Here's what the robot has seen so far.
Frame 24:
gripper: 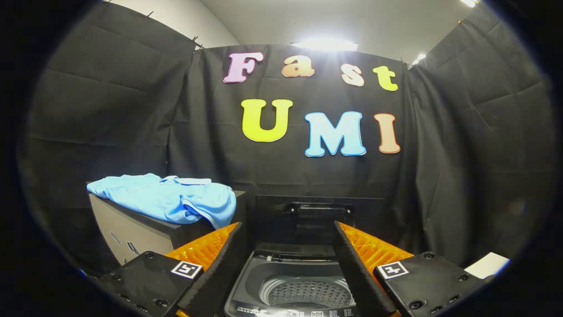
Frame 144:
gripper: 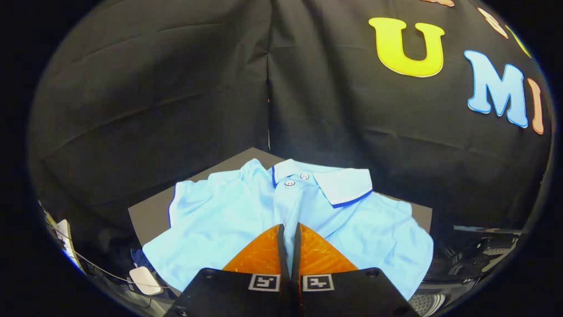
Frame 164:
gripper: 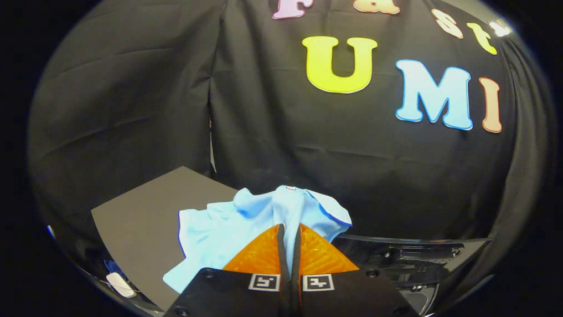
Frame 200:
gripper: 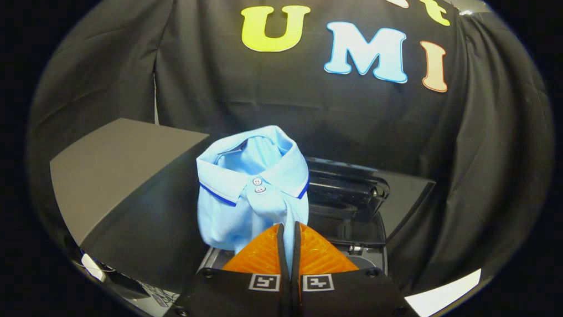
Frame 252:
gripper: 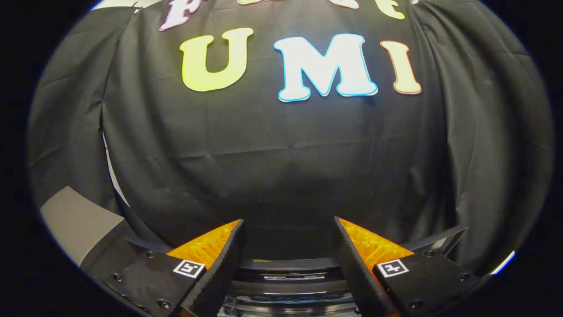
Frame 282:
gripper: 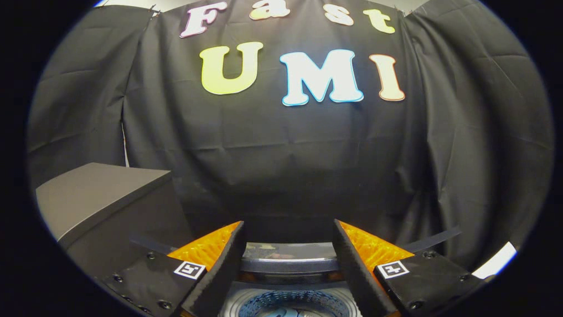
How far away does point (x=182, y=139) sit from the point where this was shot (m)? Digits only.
0.814
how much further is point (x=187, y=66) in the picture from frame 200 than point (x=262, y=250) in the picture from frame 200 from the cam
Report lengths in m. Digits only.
0.639
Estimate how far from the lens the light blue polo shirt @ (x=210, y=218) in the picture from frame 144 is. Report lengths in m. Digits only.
0.197
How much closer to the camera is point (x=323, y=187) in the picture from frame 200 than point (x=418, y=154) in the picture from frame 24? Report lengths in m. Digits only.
0.587
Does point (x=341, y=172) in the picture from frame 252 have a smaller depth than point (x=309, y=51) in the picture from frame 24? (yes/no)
yes
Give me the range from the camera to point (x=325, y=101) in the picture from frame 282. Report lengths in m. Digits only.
0.709
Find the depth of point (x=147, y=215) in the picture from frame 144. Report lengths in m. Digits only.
0.217
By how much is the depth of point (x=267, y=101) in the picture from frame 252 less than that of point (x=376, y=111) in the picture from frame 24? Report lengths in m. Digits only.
0.392
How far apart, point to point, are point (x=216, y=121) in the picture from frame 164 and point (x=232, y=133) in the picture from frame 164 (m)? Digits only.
0.124
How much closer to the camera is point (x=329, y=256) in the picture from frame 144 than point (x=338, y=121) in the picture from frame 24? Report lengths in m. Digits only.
0.916
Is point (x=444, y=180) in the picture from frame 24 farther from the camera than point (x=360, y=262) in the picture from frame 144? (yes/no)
yes
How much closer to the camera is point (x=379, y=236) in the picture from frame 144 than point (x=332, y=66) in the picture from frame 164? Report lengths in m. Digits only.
0.508
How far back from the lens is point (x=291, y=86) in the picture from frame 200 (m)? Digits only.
0.715
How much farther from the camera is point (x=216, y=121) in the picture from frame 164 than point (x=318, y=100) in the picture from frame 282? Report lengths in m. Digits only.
0.206
